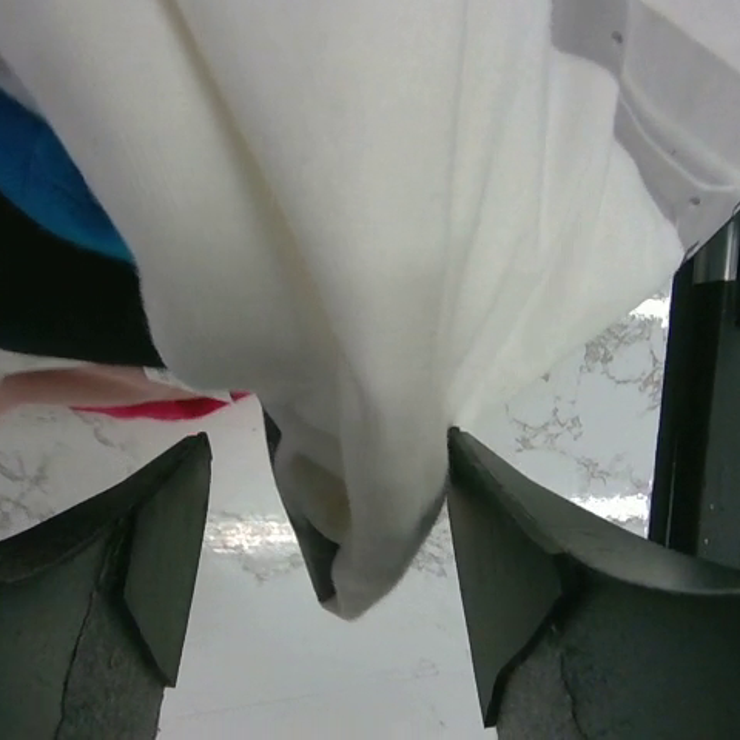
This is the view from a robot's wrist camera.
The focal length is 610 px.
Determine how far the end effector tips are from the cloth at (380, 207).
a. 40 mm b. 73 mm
b
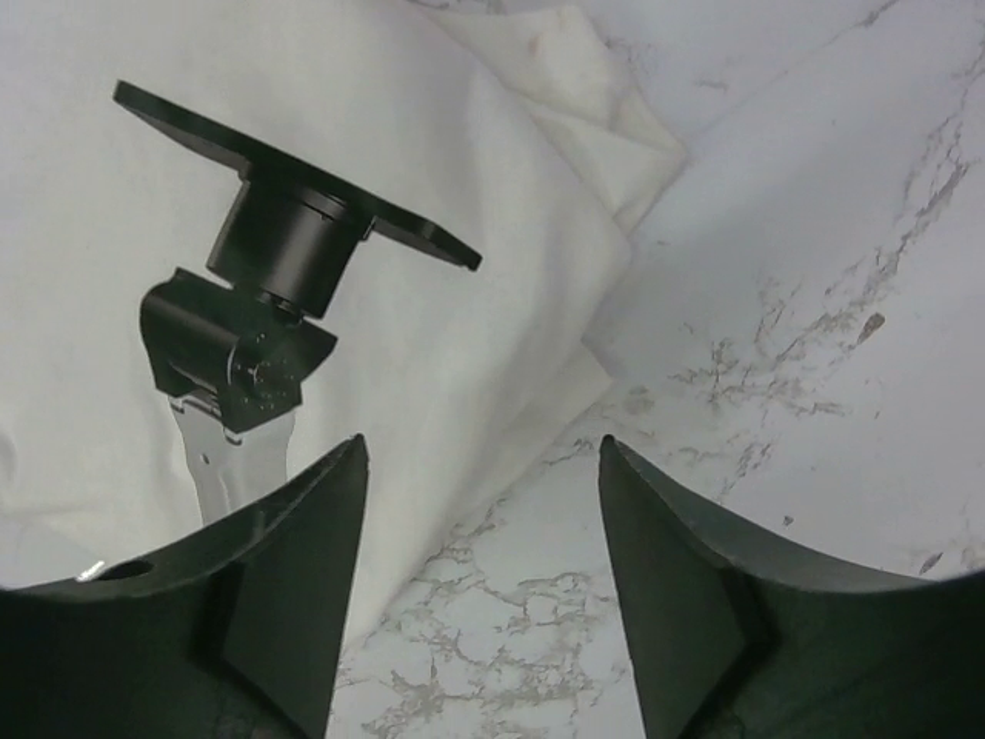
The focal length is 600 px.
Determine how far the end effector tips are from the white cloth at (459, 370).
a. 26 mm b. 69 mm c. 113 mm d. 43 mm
b
